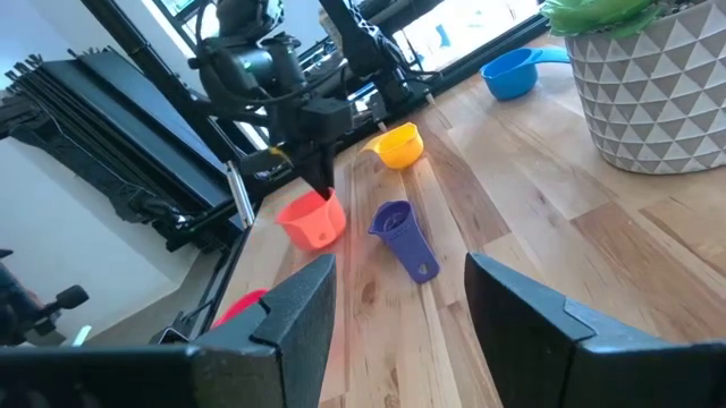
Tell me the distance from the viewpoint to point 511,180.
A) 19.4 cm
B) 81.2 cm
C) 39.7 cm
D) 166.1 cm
C) 39.7 cm
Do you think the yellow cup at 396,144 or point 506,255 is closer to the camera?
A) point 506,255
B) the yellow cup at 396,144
A) point 506,255
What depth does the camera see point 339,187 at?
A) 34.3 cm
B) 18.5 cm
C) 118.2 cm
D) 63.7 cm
D) 63.7 cm
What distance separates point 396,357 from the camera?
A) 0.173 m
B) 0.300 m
B) 0.300 m
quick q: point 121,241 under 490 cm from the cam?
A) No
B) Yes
B) Yes
